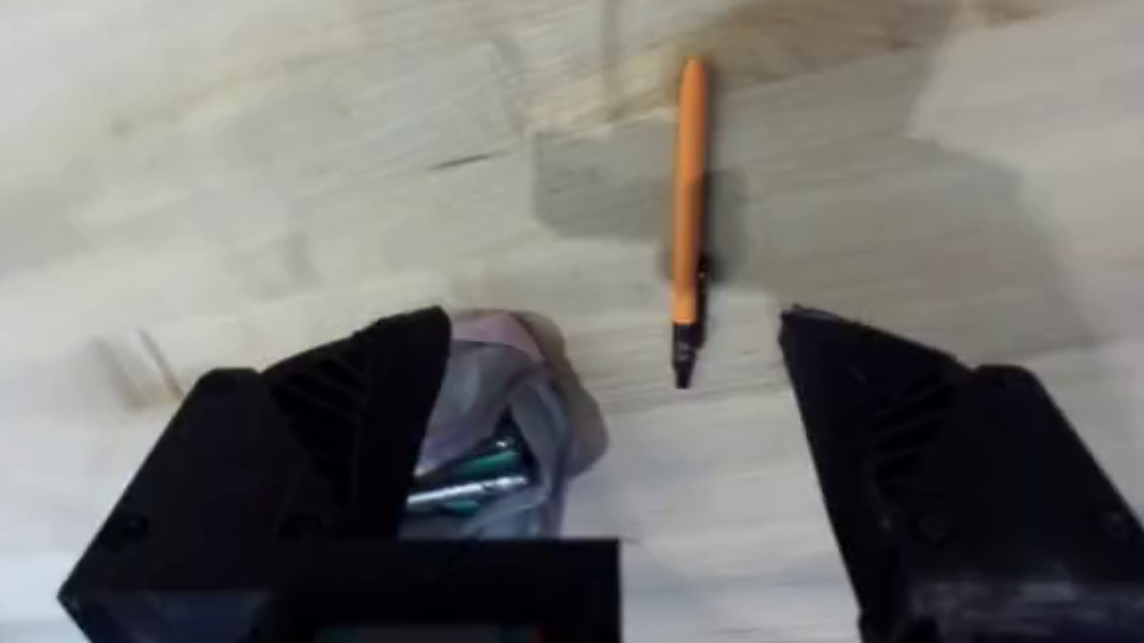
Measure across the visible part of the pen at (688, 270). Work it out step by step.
Real span ≈ 14.4 cm
Edge pixels: (687, 386), (691, 58)
Span in the image = √((691 − 687)² + (386 − 58)²) = 328 px
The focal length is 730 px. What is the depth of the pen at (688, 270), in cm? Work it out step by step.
Depth = focal length × real span / span in the image = 730 × 14.4 / 328 = 32.0 cm
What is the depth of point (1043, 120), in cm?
27.2
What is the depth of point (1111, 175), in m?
0.274
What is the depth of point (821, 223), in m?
0.302
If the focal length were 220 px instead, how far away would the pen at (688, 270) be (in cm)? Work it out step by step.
Depth = focal length × real span / span in the image = 220 × 14.4 / 328 = 9.7 cm
